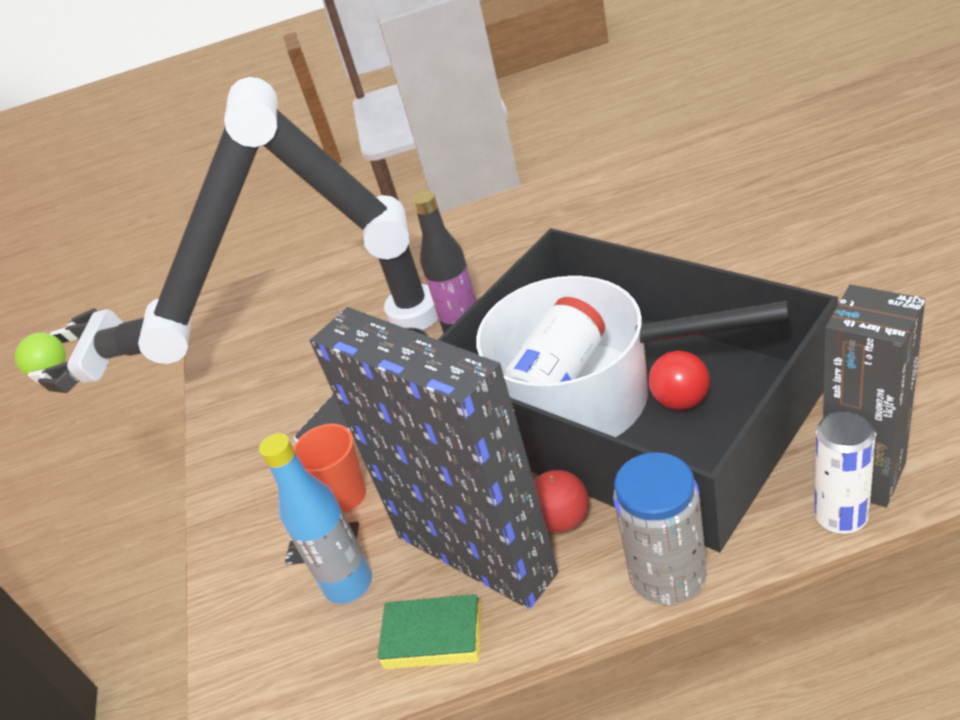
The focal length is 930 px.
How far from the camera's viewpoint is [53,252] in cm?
364.9

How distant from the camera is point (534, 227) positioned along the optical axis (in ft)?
4.945

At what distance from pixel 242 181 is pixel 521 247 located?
1.547 ft

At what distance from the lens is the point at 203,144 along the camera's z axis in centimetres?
408.9

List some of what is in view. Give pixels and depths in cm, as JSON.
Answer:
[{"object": "jar", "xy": [559, 344], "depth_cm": 110.3}]

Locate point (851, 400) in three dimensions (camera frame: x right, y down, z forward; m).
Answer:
(0.361, 0.039, 0.903)

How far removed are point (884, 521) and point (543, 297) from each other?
0.487 meters

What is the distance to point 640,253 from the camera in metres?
1.197

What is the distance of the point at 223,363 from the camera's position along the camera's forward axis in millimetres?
1420

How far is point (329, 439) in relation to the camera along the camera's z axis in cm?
113.8

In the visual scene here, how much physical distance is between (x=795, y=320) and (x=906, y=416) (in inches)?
8.22

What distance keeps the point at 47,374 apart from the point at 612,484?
811 mm

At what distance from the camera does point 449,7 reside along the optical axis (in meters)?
2.088

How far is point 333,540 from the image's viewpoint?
0.975m

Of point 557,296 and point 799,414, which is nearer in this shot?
point 799,414

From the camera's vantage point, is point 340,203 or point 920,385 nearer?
point 920,385

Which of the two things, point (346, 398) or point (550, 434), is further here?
point (550, 434)

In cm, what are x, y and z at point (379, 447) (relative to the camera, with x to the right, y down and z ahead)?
(-10.3, 8.9, 95.0)
